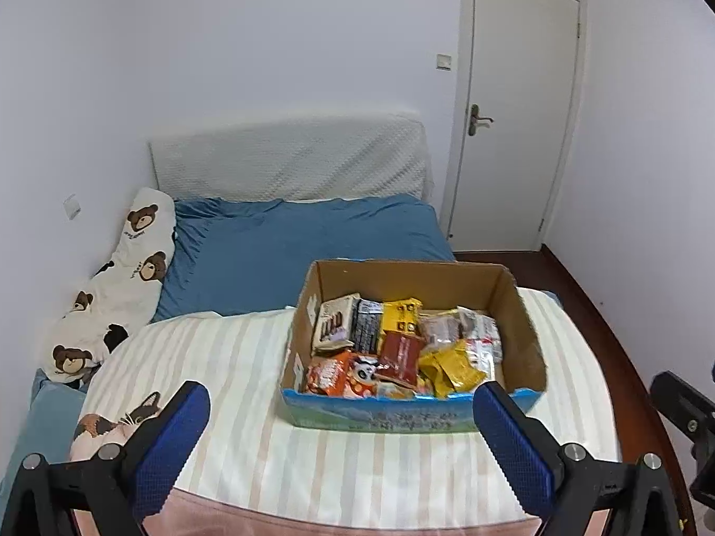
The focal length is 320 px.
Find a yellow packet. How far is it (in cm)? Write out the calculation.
Location: (399, 317)
Edges: (381, 323), (418, 326)
Span in the image = √((418 - 381)² + (326 - 323)²) = 37 px
Physical span ≈ 5.9 cm
Depth = focal length · physical span / span in the image = 320 · 5.9 / 37 = 51.0 cm
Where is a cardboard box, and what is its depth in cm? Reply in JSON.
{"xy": [487, 288], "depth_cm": 50.8}
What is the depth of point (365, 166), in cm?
152.5
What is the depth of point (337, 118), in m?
1.389
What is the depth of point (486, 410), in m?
0.094
